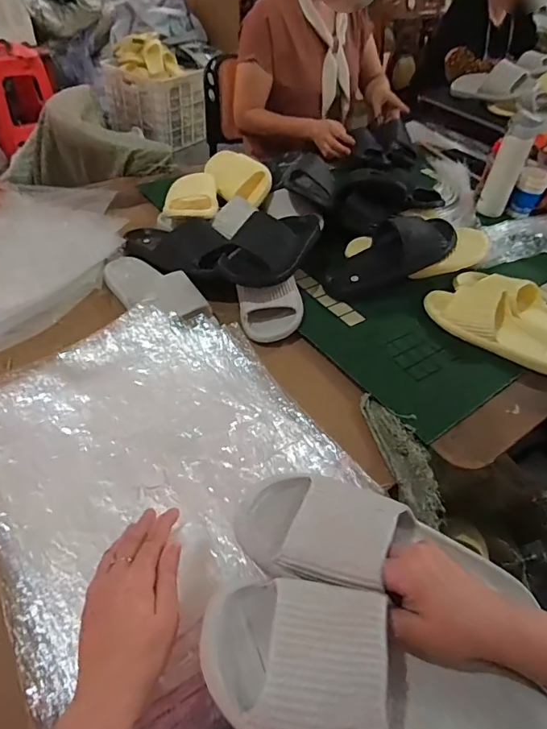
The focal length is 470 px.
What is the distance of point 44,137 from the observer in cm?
126.4

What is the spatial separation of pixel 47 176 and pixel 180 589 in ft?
4.18

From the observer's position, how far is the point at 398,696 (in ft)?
1.17

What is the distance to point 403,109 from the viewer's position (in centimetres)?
129.8

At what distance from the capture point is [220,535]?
495 mm

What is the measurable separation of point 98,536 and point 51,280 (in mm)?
463

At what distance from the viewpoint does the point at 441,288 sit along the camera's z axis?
2.836 ft

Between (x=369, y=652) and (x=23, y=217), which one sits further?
(x=23, y=217)

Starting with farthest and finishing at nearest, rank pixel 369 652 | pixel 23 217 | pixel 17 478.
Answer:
pixel 23 217 → pixel 17 478 → pixel 369 652

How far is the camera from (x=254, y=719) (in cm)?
32.6

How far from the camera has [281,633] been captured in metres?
0.35

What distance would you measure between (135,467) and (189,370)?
0.506ft

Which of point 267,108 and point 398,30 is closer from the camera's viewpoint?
point 267,108

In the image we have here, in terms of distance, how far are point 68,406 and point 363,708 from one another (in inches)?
17.83

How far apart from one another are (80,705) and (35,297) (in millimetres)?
588

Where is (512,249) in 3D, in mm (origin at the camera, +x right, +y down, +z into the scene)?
(547, -263, 1058)

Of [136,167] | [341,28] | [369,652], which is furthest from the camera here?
[341,28]

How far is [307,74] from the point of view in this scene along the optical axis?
1.32 meters

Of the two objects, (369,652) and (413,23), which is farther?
(413,23)

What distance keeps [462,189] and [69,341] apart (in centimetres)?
102.6

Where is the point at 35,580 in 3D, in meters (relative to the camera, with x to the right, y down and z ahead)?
(-0.229, 0.208, 0.455)

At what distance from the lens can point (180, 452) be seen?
56.0cm

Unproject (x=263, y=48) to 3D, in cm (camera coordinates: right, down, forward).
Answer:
(-2.6, -85.8, 127.1)
